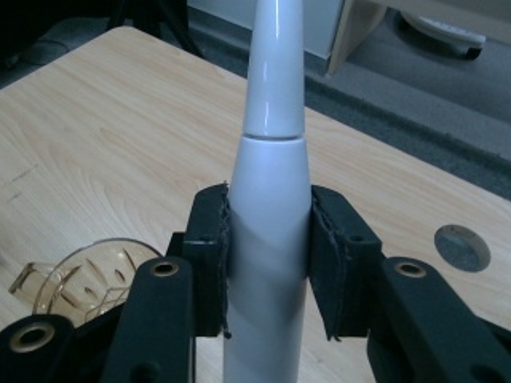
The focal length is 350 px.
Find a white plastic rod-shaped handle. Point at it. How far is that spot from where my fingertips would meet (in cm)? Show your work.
Where the fingertips would meet: at (263, 211), depth ~ 11.2 cm
White plastic rod-shaped handle: at (270, 187), depth ~ 8.5 cm
Ahead = object depth - fingertip depth = 8.5 - 11.2 = -2.7 cm
Right of the fingertips ~ 0.0 cm
Down from the fingertips ~ -0.7 cm
Distance = sqrt(ahead**2 + right**2 + down**2) = sqrt((-2.7)**2 + 0.0**2 + (-0.7)**2) = 2.8 cm
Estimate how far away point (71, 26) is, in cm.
158.6
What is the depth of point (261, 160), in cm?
8.5
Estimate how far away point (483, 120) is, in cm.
126.5
